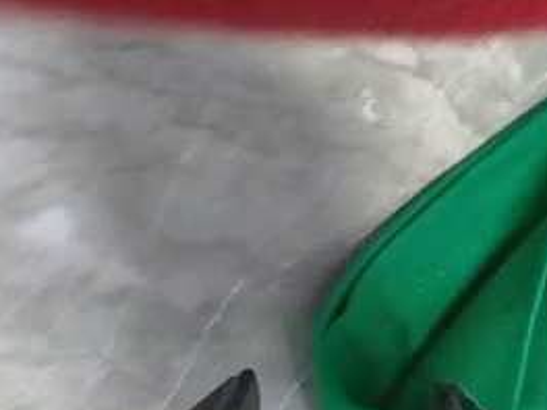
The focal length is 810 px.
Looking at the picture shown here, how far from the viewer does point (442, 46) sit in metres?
0.14

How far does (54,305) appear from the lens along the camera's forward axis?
0.15 meters

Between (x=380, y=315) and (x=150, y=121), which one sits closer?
(x=150, y=121)

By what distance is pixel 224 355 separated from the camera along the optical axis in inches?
6.20

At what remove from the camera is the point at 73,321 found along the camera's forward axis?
0.15 meters

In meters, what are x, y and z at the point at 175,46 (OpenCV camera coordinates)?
(-0.015, -0.025, 0.134)

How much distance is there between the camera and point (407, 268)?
0.16 m

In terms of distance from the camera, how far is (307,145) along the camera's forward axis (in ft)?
0.48

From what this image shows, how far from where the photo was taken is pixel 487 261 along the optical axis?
0.16 meters

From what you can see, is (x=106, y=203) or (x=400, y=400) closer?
(x=106, y=203)

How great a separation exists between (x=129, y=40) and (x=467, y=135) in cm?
6.3

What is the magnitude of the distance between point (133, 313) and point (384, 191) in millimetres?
51

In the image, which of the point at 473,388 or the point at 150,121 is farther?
the point at 473,388

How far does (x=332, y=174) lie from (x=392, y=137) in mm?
13

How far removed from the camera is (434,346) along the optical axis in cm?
16.3

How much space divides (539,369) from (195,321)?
0.236 ft

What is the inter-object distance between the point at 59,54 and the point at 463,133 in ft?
0.23

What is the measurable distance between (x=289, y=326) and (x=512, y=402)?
0.05 m

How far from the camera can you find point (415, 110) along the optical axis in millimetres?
148

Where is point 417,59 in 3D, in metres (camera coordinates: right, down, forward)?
(0.026, -0.025, 0.144)

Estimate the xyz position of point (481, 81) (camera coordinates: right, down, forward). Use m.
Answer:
(0.038, -0.022, 0.148)
